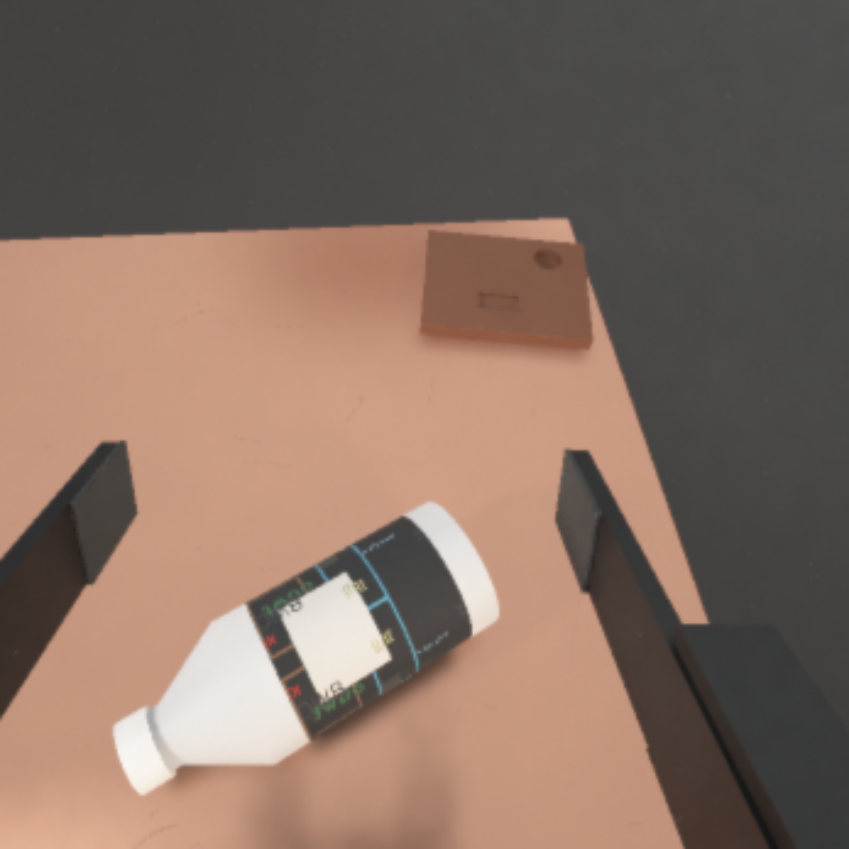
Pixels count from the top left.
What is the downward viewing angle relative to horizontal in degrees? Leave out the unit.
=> 60
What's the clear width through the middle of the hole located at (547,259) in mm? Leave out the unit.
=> 20
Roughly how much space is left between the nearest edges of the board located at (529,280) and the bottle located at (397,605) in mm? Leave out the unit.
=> 138
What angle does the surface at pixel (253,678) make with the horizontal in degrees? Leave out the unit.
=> 9
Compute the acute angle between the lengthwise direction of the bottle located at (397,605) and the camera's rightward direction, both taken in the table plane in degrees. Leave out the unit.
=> 32
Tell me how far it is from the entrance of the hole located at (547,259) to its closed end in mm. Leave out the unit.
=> 7
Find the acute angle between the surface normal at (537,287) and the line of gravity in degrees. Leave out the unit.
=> 0
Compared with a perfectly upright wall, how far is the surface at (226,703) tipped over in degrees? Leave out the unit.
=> 58
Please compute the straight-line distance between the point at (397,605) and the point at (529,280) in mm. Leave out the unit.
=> 259
